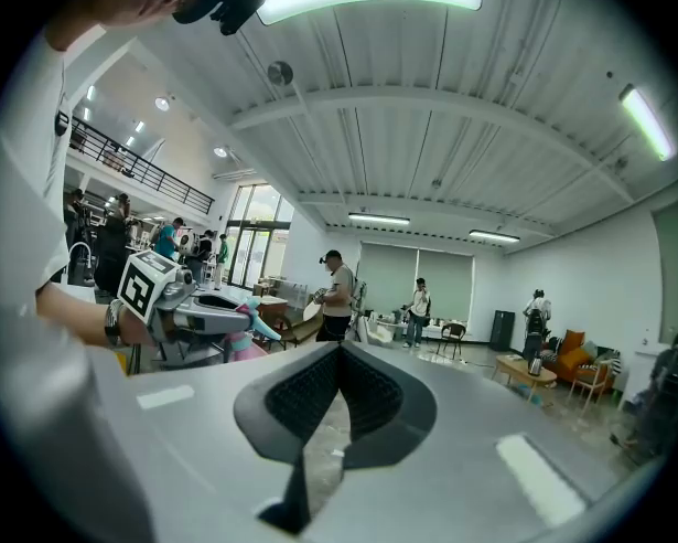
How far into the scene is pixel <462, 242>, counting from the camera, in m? It's 4.290m away.
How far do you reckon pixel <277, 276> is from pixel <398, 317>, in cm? ~394.6cm
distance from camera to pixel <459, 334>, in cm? Estimated at 319.5cm.
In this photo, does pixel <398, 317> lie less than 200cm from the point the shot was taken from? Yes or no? no
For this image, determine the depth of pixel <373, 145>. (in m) About 1.730m from the camera.
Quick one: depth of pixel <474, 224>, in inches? It's roughly 124.8in from the lens.
